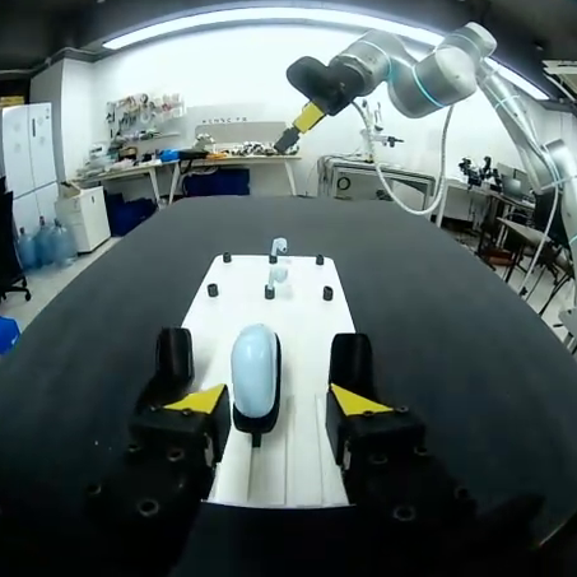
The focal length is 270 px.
Looking through the camera, the black table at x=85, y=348 is about 8.2 inches away.
Side to side, the width of the light-blue earbud case is about 0.9 inches.
The estimated distance from the light-blue earbud case at x=254, y=367 to the white board at x=296, y=443 is 2.4 inches.
